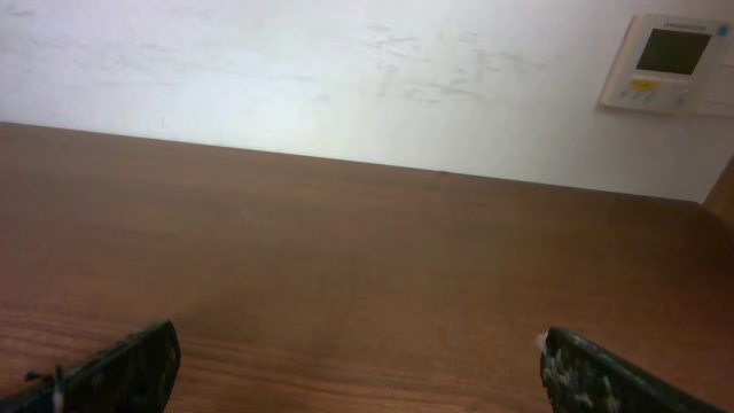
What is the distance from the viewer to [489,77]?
553 mm

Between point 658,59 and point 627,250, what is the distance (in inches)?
11.07

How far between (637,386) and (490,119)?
1.858 feet

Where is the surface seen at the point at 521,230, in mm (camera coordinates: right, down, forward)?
(206, 31, 487)

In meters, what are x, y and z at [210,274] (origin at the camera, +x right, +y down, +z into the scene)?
(-0.147, 0.066, 0.355)

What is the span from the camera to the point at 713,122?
1.870 feet

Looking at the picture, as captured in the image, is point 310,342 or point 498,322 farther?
point 498,322

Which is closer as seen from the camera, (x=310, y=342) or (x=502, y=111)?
(x=310, y=342)

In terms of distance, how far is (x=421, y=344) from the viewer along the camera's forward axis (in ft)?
1.01

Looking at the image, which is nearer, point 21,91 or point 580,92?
point 580,92

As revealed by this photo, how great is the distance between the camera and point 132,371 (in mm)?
76

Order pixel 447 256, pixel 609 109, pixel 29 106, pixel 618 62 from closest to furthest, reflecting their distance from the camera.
1. pixel 447 256
2. pixel 618 62
3. pixel 609 109
4. pixel 29 106

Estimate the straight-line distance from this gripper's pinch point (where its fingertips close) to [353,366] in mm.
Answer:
210

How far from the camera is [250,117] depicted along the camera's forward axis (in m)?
0.60

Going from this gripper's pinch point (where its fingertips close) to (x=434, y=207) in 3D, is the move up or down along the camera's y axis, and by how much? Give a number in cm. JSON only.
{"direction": "up", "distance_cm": 3.3}

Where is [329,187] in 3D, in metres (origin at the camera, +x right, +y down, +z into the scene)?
(-0.049, -0.026, 0.534)

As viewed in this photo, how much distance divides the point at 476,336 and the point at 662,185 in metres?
0.53

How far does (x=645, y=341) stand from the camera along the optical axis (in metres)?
0.34

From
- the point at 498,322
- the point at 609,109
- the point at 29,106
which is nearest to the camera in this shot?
the point at 498,322

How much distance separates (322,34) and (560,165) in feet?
1.42

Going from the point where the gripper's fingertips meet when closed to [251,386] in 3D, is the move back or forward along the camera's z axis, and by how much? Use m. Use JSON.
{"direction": "forward", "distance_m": 0.168}

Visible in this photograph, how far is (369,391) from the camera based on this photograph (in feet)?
0.88

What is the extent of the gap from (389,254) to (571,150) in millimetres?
390

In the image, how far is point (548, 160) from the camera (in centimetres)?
61.1

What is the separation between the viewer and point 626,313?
14.50 inches

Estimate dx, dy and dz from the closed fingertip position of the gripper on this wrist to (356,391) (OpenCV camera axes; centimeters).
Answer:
(-0.5, 9.9, 17.2)

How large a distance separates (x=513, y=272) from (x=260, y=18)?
0.47 meters
